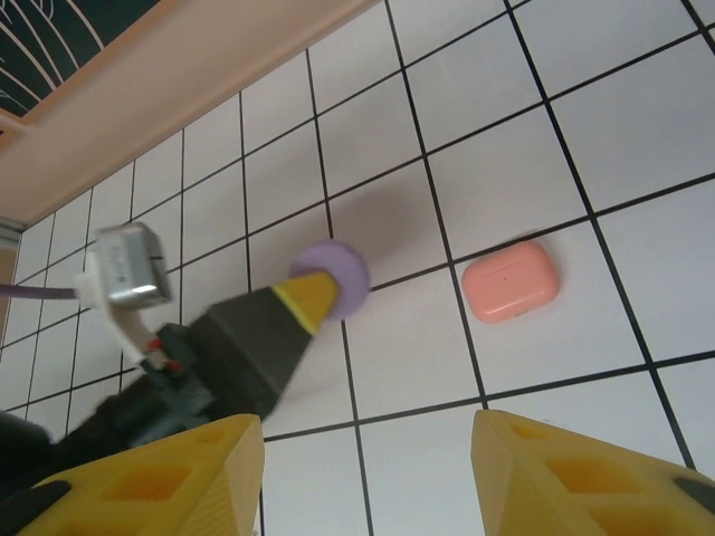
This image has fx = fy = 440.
> To put the coral-pink case at (511, 281) dead centre, is aiming the camera a bit more to the left the correct fix?
no
> If the photo were mistakenly rotated 180 degrees and then flipped top-to-bottom, which side of centre would the coral-pink case at (511, 281) be on, right or left?
left
